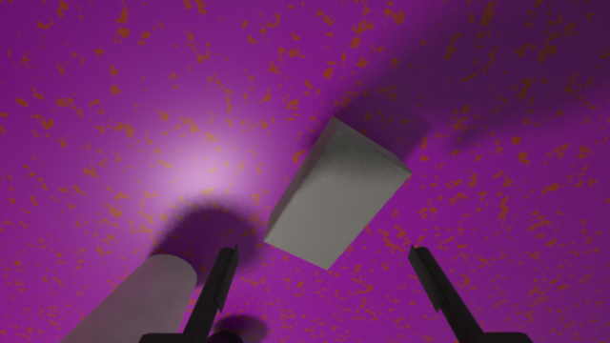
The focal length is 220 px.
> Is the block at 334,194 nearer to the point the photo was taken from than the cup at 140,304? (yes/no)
yes
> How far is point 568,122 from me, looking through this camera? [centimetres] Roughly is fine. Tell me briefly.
About 16 centimetres.
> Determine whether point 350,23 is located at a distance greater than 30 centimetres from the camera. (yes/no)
no
